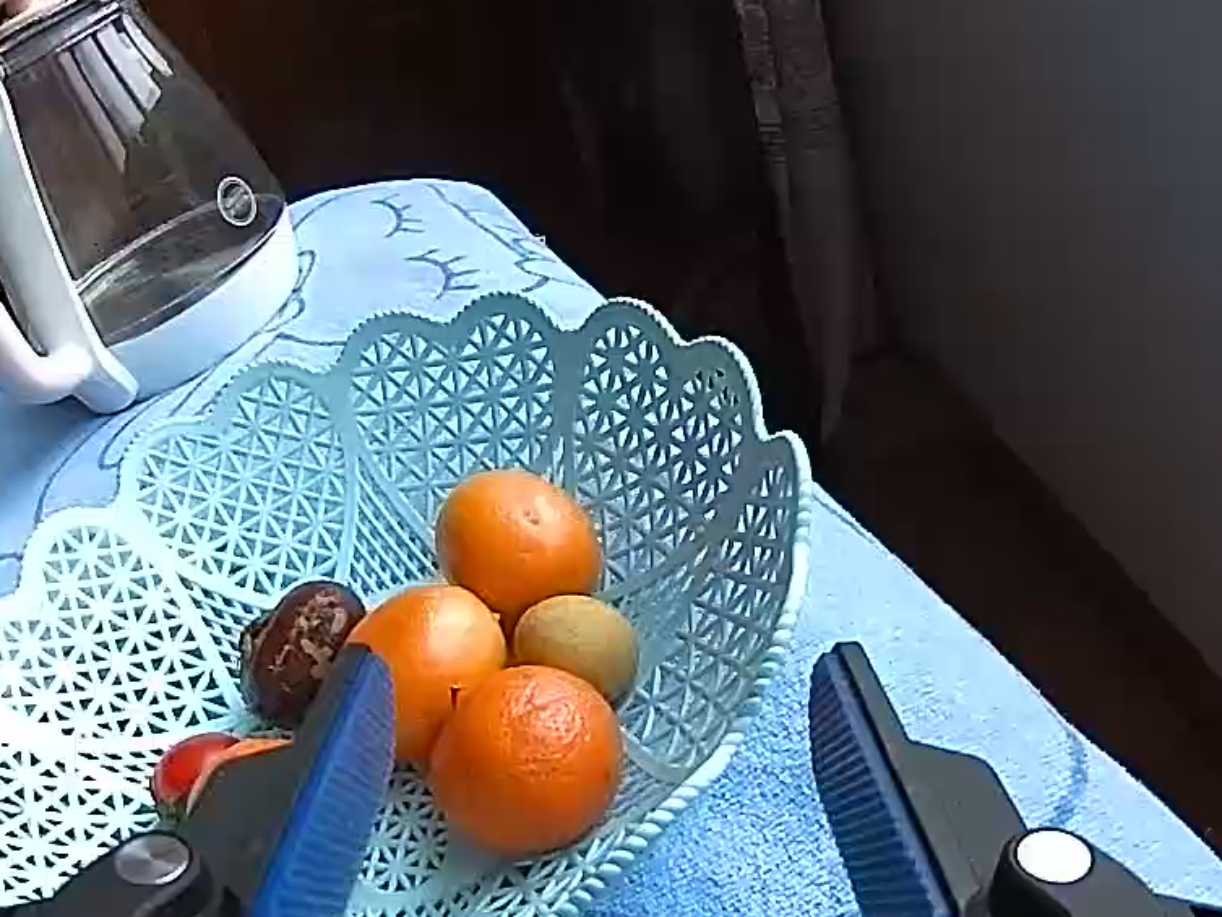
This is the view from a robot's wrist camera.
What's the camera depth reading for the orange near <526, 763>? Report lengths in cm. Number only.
17.7
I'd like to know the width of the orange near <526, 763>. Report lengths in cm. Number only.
3.4
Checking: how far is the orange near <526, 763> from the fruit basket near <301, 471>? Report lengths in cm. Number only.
14.6
